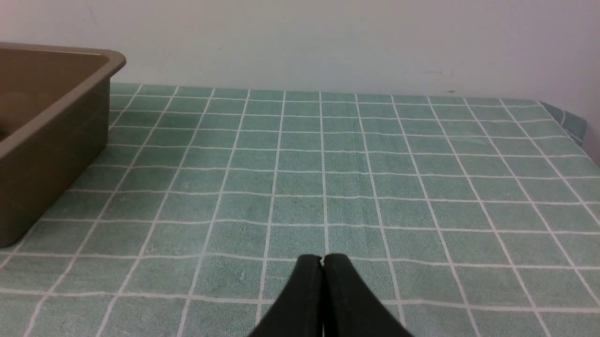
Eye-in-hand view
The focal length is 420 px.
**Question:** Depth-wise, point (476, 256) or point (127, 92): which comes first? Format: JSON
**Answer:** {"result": "point (476, 256)"}

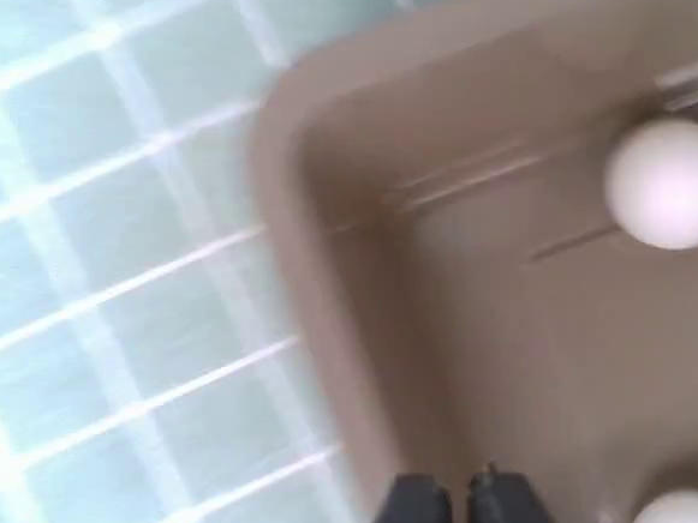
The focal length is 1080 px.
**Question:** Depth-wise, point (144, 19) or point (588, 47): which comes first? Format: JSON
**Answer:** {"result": "point (588, 47)"}

